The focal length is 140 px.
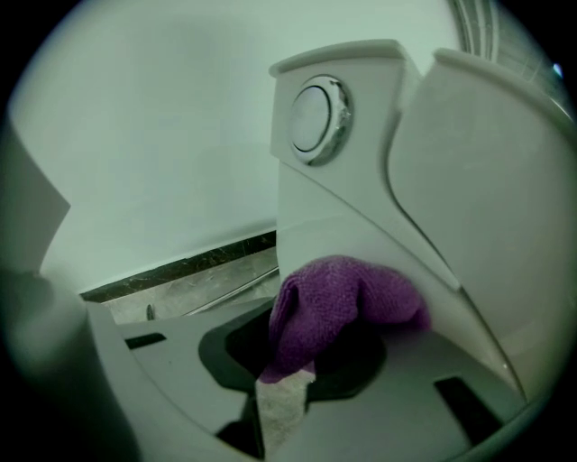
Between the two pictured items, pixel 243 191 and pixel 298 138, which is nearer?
pixel 298 138

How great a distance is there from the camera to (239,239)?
487mm

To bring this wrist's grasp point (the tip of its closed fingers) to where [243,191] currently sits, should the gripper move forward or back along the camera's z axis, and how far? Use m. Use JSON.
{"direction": "forward", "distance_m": 0.278}

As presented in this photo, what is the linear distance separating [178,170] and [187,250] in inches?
10.39

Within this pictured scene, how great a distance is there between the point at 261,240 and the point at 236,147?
35.5cm

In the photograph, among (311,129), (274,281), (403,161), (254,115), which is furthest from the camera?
(274,281)

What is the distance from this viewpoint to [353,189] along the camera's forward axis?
0.065 m

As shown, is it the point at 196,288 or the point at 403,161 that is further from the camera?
the point at 196,288

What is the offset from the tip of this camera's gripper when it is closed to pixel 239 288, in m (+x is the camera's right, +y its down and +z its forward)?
(-0.166, 0.145, 0.328)

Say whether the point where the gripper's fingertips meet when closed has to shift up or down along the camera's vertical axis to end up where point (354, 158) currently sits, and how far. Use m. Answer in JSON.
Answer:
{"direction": "up", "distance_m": 0.088}

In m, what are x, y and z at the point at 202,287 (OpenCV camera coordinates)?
(-0.317, 0.206, 0.426)

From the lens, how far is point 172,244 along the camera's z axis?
0.349m

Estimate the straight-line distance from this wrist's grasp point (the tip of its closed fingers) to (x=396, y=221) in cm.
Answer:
9.6

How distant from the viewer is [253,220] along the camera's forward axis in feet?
1.547

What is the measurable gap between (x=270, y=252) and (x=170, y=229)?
38.4cm

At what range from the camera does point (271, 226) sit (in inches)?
21.07

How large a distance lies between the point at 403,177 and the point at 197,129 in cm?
36.0

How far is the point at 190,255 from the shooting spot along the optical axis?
40.6cm

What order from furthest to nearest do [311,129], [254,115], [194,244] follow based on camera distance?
1. [194,244]
2. [254,115]
3. [311,129]

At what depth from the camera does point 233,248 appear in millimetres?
492

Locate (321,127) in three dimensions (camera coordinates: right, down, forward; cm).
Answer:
(1.7, -5.5, 6.2)

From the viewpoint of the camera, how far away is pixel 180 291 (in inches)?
15.61

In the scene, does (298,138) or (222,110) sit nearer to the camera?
(298,138)

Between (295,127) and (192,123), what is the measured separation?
29.0 cm

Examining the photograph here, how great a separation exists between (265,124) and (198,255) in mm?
457

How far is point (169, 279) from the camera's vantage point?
0.400 metres

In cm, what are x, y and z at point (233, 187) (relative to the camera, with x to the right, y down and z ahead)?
(-15.9, -12.1, 35.8)
